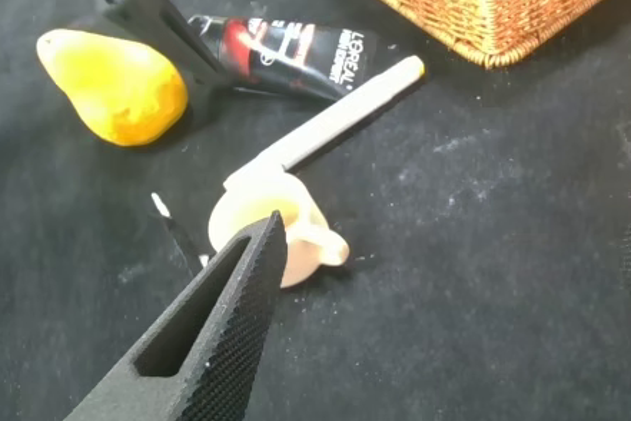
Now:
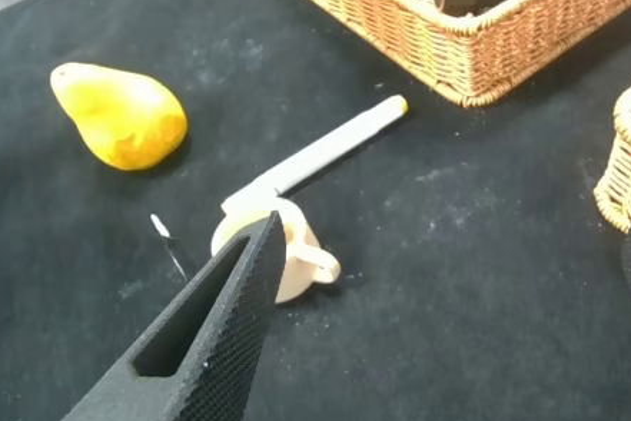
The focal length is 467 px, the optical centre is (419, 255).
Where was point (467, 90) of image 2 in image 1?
[489, 48]
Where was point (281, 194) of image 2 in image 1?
[287, 169]
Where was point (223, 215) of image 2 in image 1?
[224, 191]
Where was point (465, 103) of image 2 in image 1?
[487, 63]
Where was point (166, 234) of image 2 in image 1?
[167, 213]
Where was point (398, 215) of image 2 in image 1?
[413, 189]
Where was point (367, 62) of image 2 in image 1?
[379, 21]
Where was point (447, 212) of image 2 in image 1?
[467, 186]
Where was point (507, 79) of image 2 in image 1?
[534, 34]
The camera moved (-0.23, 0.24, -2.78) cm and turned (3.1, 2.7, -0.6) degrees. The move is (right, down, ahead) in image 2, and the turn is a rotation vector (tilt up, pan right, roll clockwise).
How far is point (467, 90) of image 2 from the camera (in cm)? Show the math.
Same point in image 1: (489, 48)
Lens distortion: small
Without the rotation = (489, 48) rotated by (-3.1, -2.7, 0.6) degrees = (467, 79)
Disparity in y = 79 - 90 = -11 px
Pixels from centre = 79 - 255 = -176 px
Depth = (focal length * move down - pixels from centre * move ahead) / disparity = (467 * 0.24 - (-176) * (-2.78)) / (-11) = (112.08 - 489.28) / (-11) = -377.2 / (-11) = 34.3 cm
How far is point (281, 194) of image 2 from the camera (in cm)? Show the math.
Same point in image 1: (287, 169)
Lens distortion: small
Without the rotation = (287, 169) rotated by (-3.1, -2.7, 0.6) degrees = (265, 192)
Disparity in x = 265 - 281 = -16 px
Pixels from centre = 265 - 419 = -154 px
Depth = (focal length * move right - pixels from centre * move ahead) / disparity = (467 * (-0.23) - (-154) * (-2.78)) / (-16) = (-107.41 - 428.12) / (-16) = -535.53 / (-16) = 33.5 cm
